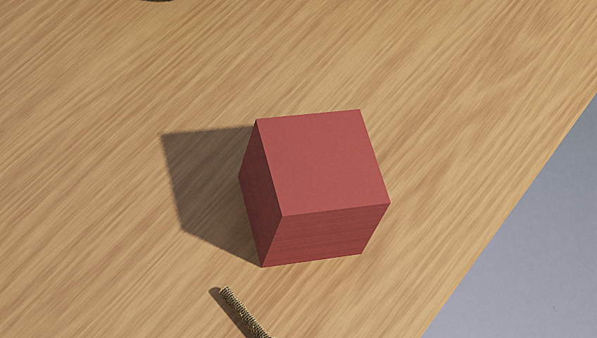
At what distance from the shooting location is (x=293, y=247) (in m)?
0.51

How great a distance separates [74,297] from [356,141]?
15.1 centimetres

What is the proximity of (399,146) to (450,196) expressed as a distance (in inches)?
1.52

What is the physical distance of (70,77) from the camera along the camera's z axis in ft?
1.82

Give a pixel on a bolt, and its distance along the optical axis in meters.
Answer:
[243,313], 0.497 meters

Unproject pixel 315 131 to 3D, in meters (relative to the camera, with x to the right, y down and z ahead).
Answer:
(0.008, -0.018, 0.503)

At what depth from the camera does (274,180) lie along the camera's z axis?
48.4 cm

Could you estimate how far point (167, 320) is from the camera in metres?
0.49

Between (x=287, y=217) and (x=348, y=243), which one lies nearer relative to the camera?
(x=287, y=217)

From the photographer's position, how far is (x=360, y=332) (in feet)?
1.68

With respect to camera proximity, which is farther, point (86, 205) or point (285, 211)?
point (86, 205)

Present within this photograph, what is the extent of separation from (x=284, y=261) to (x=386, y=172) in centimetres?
8.3

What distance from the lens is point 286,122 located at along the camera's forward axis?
1.649ft

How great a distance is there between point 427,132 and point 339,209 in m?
0.12

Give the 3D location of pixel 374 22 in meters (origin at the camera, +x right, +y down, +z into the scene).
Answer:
(0.044, -0.086, 0.619)

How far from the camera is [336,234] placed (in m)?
0.51

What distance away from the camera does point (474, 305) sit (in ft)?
4.20

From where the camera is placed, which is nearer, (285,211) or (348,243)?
(285,211)
